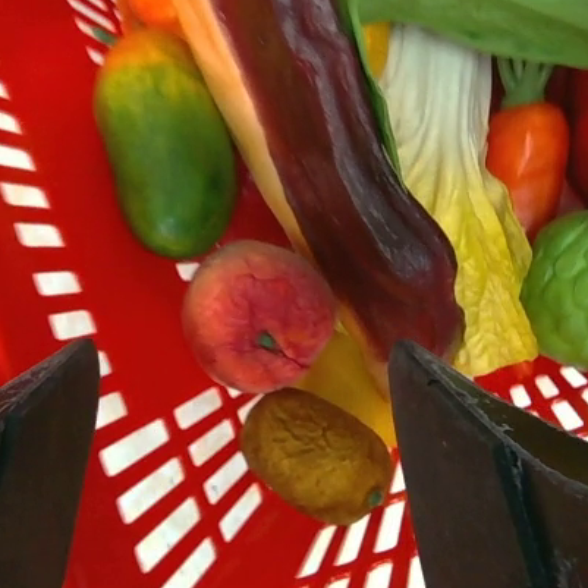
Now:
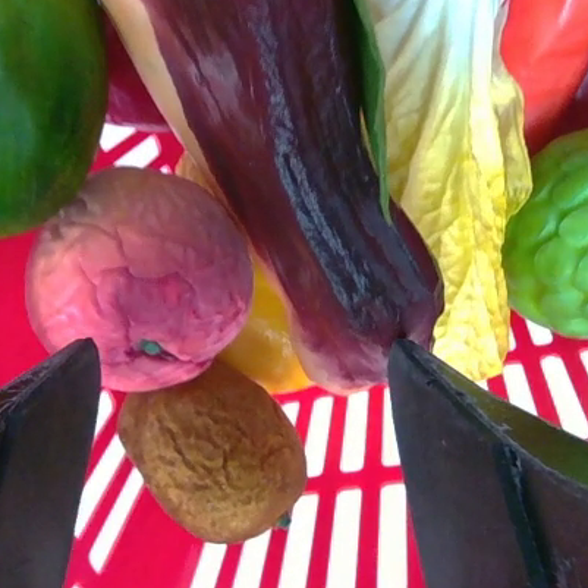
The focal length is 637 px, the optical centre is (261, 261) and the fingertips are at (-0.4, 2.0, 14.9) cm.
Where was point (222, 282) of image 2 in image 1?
[313, 290]
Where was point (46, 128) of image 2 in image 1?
[208, 185]
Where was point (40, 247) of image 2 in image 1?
[196, 274]
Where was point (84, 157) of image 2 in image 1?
[226, 214]
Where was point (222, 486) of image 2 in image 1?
[322, 447]
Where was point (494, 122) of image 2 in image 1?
[491, 206]
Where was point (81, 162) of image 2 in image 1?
[225, 215]
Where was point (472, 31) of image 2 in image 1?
[460, 148]
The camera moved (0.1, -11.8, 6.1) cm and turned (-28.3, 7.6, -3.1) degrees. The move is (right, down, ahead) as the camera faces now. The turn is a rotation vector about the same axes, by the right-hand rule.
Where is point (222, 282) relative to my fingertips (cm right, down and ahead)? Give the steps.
Match in image 1: (313, 290)
Lens distortion: small
Corrected for the turn = (313, 290) rotated by (28.3, -7.6, 3.1) degrees = (235, -45)
Shift in y = -45 − 282 = -327 px
Pixels from centre = -45 − 261 = -306 px
Depth = (focal length × move down − pixels from centre × move ahead) ÷ shift = (637 × (-11.8) − (-306) × 6.1) ÷ (-327) = (-7516.6 − (-1866.6)) ÷ (-327) = -5650 ÷ (-327) = 17.3 cm
Right of the camera = (x − centre x) × depth ÷ focal length = (222 − 261) × 17.3 ÷ 637 = -1.1 cm
Down from the camera = (y − centre y) × depth ÷ focal length = (282 − 261) × 17.3 ÷ 637 = 0.6 cm
From the fingertips = (right, down, depth) − fingertips = (-1.1, 0.6, 17.3) − (-0.4, 2.0, 14.9) = (-0.7, -1.4, 2.4) cm
Would closing now pinch that exact spot? no
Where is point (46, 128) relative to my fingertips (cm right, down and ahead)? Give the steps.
Match in image 1: (208, 185)
Lens distortion: small
Corrected for the turn = (208, 185) rotated by (28.3, -7.6, 3.1) degrees = (114, -200)
Shift in y = -200 − 128 = -328 px
Pixels from centre = -200 − 261 = -461 px
Depth = (focal length × move down − pixels from centre × move ahead) ÷ shift = (637 × (-11.8) − (-461) × 6.1) ÷ (-328) = (-7516.6 − (-2812.1)) ÷ (-328) = -4704.5 ÷ (-328) = 14.3 cm
Right of the camera = (x − centre x) × depth ÷ focal length = (46 − 261) × 14.3 ÷ 637 = -4.8 cm
Down from the camera = (y − centre y) × depth ÷ focal length = (128 − 261) × 14.3 ÷ 637 = -3.0 cm
From the fingertips = (right, down, depth) − fingertips = (-4.8, -3.0, 14.3) − (-0.4, 2.0, 14.9) = (-4.4, -5.0, -0.6) cm
Would closing now pinch that exact spot? no
